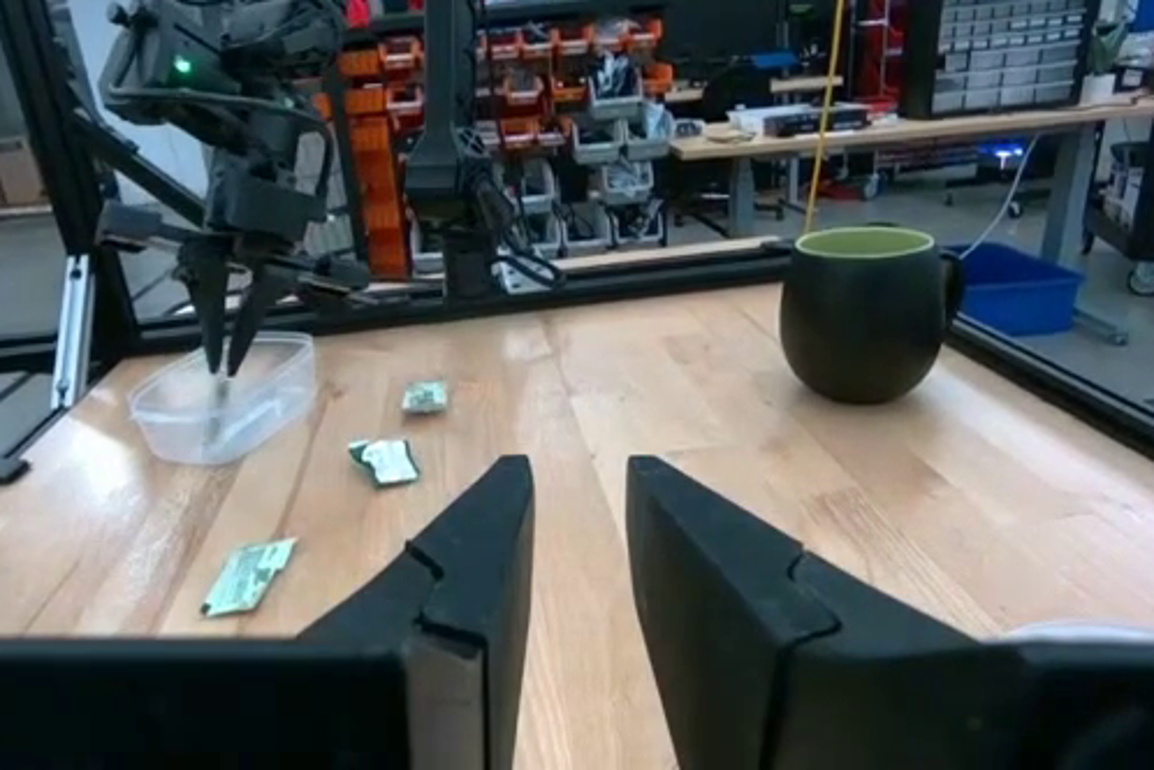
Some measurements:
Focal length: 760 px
Width of the dark green cup located at (872, 293) please. [centimetres] Return JSON.
Answer: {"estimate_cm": 10.6}
What's the z-distance of the dark green cup located at (872, 293) from the camera? [centimetres] Return JSON.
Answer: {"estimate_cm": 46.4}
